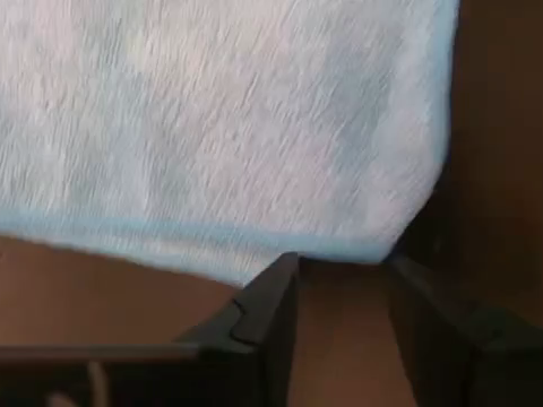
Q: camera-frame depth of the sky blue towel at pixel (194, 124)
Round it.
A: 14 centimeters
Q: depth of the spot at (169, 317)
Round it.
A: 15 centimeters
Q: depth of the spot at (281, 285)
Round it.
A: 8 centimeters
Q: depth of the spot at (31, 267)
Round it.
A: 16 centimeters
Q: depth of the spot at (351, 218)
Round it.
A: 12 centimeters
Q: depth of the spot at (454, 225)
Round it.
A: 12 centimeters
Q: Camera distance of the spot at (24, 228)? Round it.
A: 16 centimeters
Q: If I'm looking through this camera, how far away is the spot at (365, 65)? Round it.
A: 12 centimeters
